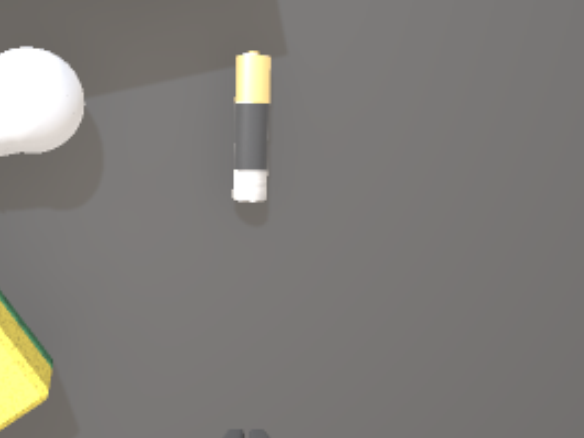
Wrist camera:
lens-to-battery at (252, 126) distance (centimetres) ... 19.6
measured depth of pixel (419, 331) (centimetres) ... 23.5
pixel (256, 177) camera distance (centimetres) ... 19.8
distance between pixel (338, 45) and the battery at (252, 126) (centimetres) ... 4.1
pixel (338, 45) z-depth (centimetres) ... 21.0
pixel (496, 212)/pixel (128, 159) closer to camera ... pixel (128, 159)
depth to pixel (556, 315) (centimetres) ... 25.0
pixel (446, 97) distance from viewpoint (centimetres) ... 22.4
